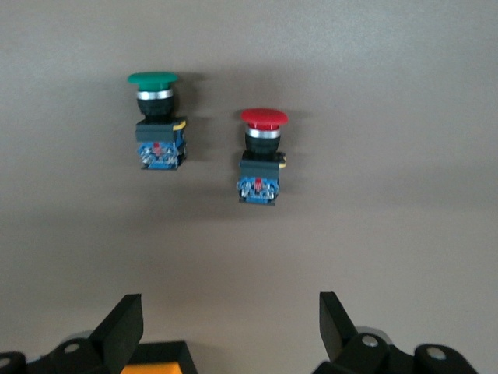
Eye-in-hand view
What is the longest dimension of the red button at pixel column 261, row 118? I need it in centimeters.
From one end to the other, the red button at pixel column 261, row 118 is roughly 3.6cm.
